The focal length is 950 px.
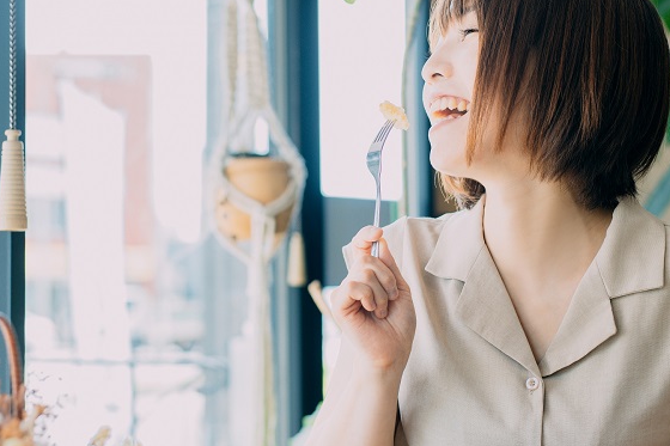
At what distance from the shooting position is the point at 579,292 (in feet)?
3.74

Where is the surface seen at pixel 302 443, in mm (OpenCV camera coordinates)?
(-79, 530, 2298)

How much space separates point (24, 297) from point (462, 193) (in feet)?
2.08

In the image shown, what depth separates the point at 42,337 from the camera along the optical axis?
186 cm

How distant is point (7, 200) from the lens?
1.12m

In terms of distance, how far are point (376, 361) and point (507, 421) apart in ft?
0.56

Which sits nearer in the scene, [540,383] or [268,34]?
[540,383]

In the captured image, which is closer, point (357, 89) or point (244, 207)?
point (244, 207)

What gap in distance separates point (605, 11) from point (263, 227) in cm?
111

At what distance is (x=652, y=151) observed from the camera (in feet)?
4.19

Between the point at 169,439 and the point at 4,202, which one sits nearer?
the point at 4,202

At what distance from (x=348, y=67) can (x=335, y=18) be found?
0.15 meters

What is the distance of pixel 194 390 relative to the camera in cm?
240

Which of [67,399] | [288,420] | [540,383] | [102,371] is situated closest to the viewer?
[67,399]

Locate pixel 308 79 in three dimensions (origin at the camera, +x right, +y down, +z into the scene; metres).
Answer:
(-0.08, -0.40, 2.65)

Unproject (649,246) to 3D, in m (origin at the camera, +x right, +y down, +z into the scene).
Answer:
(0.40, 0.03, 1.18)

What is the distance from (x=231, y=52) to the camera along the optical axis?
82.4 inches

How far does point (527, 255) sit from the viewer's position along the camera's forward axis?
1.21m

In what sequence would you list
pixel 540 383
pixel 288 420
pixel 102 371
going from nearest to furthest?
1. pixel 540 383
2. pixel 102 371
3. pixel 288 420

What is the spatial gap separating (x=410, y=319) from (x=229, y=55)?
1.14 meters

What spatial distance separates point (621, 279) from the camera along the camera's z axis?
1.15 m

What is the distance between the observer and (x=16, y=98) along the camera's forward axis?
1245 millimetres

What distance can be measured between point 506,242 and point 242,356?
4.67 feet
